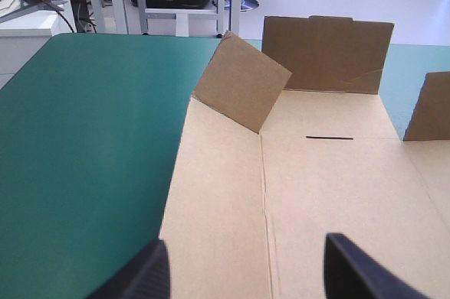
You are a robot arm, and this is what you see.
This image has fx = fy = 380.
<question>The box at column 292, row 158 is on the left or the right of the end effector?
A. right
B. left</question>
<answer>A.</answer>
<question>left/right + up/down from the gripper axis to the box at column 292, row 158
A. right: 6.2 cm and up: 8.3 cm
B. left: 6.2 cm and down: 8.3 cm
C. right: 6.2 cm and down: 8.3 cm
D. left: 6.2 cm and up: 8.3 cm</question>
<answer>C.</answer>
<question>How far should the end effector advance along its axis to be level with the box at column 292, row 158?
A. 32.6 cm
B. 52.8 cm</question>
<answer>A.</answer>
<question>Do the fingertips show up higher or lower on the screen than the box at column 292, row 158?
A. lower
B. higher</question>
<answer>A.</answer>
